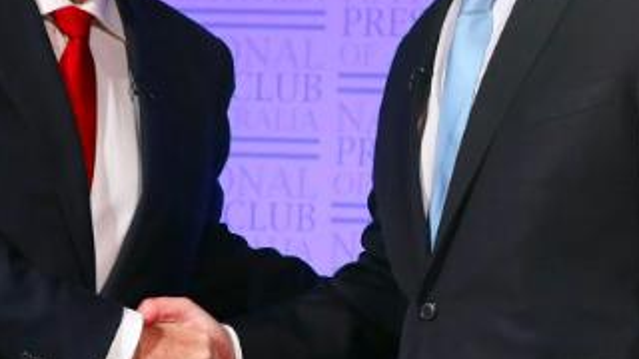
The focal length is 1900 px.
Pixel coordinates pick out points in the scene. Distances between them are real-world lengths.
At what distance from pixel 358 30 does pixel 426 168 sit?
1.32m

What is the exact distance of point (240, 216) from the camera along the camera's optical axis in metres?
3.83

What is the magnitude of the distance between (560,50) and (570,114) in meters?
0.09

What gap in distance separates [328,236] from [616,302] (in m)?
1.57

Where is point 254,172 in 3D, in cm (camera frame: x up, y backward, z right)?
(1, -385, -13)

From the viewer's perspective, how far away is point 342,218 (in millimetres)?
3816

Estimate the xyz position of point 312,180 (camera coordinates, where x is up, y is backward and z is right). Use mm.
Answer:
(-2, -3826, -14)

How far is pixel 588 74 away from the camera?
7.52 feet

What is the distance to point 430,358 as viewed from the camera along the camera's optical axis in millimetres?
2406

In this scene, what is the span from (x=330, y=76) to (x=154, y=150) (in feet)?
3.66

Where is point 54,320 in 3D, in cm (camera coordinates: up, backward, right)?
(-19, -257, -36)

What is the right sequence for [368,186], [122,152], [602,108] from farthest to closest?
[368,186], [122,152], [602,108]

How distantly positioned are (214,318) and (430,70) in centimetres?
62

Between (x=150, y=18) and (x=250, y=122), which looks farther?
(x=250, y=122)

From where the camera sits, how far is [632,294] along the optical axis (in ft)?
7.51

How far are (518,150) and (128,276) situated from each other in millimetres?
674

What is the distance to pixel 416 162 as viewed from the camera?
2535mm

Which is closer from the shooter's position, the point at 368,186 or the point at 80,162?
the point at 80,162

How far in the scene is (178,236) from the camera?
2809mm

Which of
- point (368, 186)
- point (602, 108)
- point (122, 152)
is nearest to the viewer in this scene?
point (602, 108)

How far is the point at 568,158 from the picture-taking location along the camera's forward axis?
2.28 metres

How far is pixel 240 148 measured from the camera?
385cm

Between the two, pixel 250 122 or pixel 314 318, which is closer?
pixel 314 318
